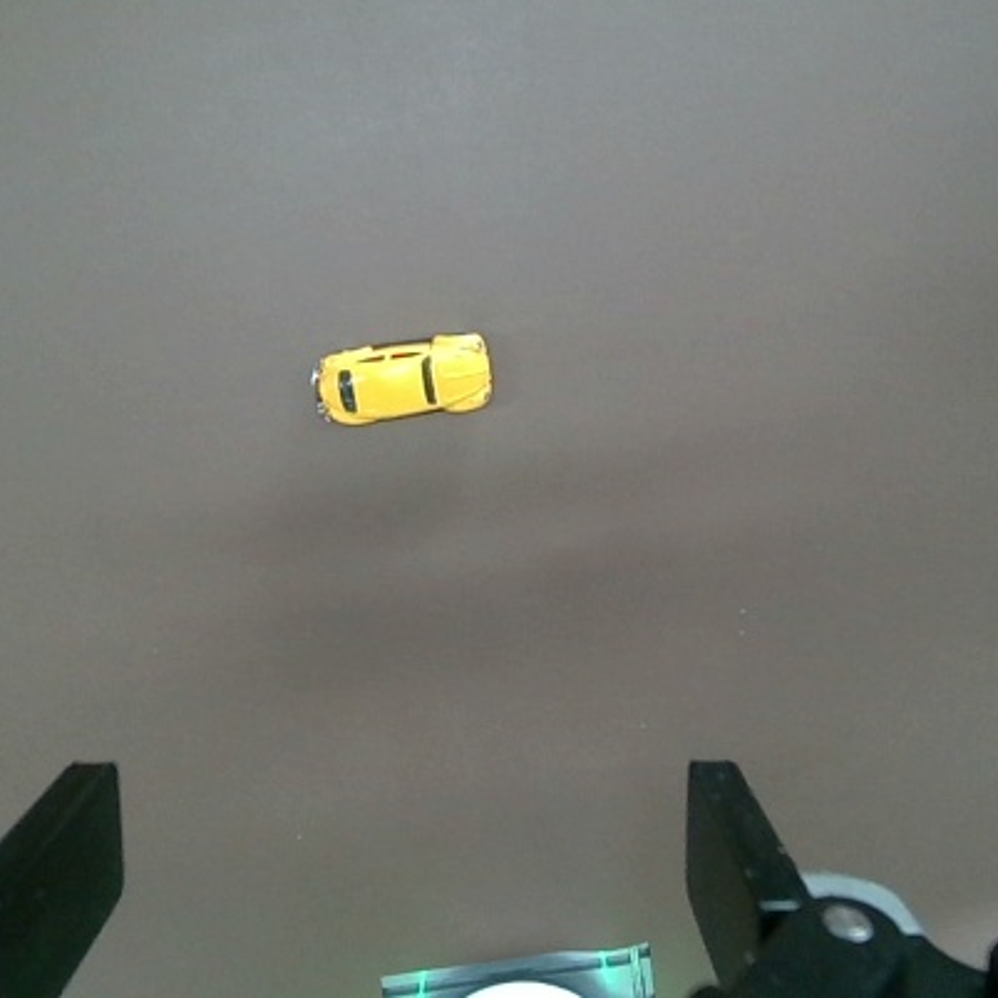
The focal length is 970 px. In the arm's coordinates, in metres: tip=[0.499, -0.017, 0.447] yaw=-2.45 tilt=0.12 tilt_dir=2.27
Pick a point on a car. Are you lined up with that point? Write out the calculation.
Car: pixel (400, 378)
Going straight down, the gripper lands at: (448, 366)
Offset right in the image ≈ -0.028 m
Offset up in the image ≈ -0.005 m
Image right, in the arm's axes = (cos(yaw), sin(yaw)) = (cos(-2.45), sin(-2.45)) = (-0.770, -0.638)
Image up, in the arm's axes = (-sin(yaw), cos(yaw)) = (0.638, -0.770)
Move = offset right * image right + offset up * image up = -0.028 * (-0.770, -0.638) + (-0.005) * (0.638, -0.770) = (0.018, 0.022) m
Target = tip + move = (0.499, -0.017) + (0.018, 0.022) = (0.517, 0.005) m
Length of the move = sqrt(0.018^2 + 0.022^2) = 0.028 m
Lined up (within 0.02 m)? 0.028 >= 0.02, so no
